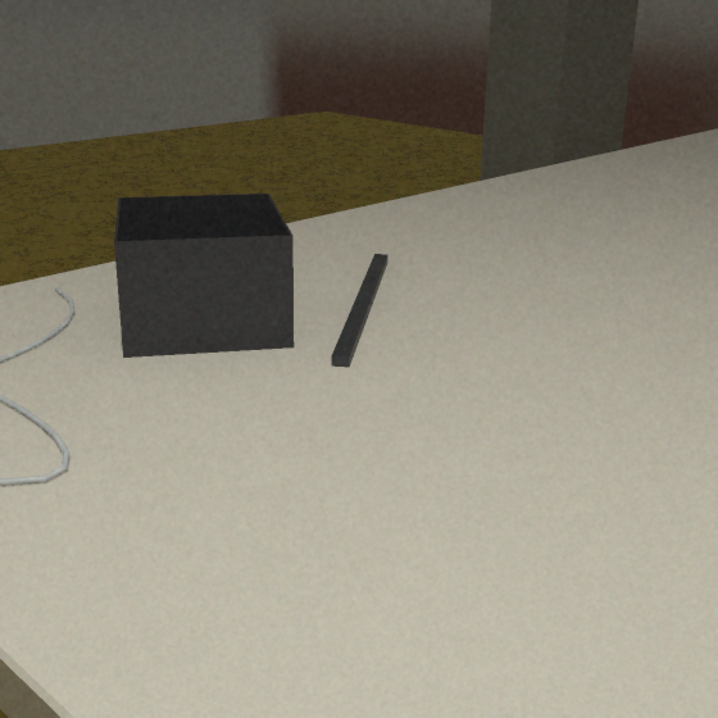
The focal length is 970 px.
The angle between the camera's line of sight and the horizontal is 22°.
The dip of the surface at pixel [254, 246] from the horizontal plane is 90°.
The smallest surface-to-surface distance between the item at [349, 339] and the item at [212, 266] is 1.1 inches.
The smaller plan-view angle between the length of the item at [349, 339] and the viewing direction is 7°.
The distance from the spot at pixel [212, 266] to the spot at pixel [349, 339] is 3.8 inches.
